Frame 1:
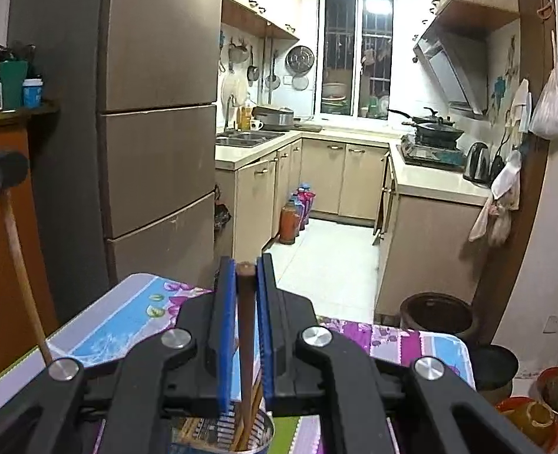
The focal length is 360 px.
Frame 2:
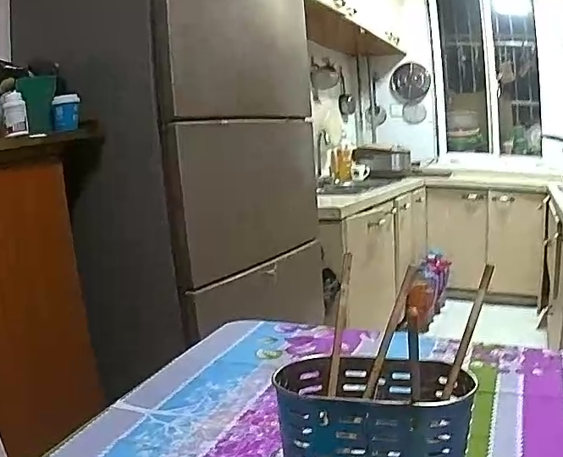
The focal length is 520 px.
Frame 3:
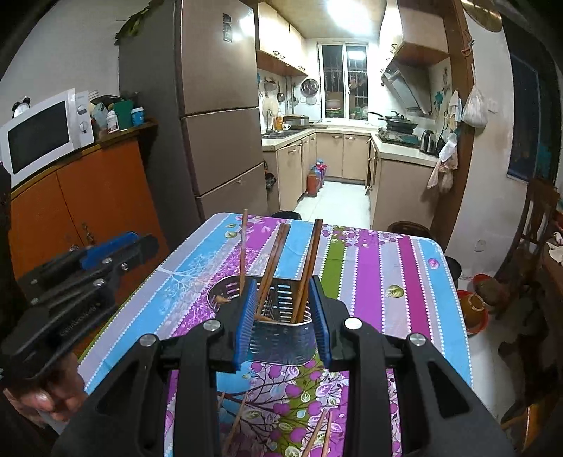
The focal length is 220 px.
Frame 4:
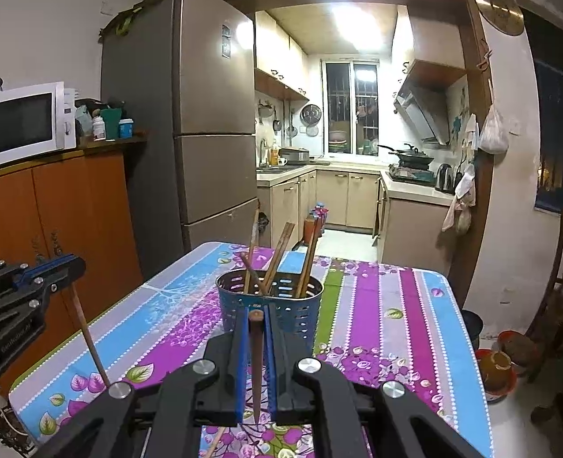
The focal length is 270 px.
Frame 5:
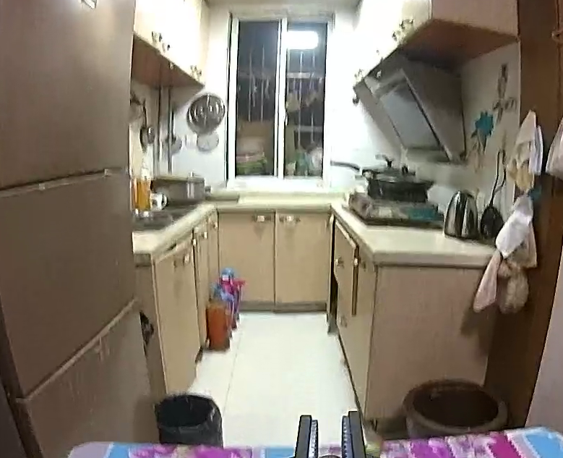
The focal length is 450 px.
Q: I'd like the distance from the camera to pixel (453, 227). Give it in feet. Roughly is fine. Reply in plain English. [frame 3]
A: Roughly 4 feet.
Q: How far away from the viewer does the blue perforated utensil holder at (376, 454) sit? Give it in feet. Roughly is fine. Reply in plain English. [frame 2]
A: 1 foot.
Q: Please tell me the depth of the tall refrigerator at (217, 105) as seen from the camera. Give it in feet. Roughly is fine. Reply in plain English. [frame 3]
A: Around 3 feet.
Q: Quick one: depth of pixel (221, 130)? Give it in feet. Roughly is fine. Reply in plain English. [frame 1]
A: It's 9 feet away.
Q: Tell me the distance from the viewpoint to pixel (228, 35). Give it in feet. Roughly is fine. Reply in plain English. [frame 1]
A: 8 feet, roughly.
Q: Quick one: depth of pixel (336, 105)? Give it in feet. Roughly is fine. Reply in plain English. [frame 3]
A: Somewhere near 10 feet.
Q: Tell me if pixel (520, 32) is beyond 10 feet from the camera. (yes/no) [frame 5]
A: no
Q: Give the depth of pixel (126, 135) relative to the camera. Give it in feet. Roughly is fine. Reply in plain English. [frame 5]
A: About 4 feet from the camera.
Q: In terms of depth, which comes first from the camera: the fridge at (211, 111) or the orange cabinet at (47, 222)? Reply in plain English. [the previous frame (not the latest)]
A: I'd say the orange cabinet.
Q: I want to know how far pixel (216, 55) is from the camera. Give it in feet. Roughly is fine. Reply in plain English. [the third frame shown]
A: It's 2 feet away.
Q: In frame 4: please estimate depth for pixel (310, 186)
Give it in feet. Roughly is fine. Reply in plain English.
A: The camera is 10 feet from pixel (310, 186).
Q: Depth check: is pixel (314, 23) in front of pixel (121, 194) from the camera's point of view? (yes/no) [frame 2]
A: no
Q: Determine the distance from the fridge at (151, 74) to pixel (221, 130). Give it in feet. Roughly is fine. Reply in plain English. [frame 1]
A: Roughly 6 feet.
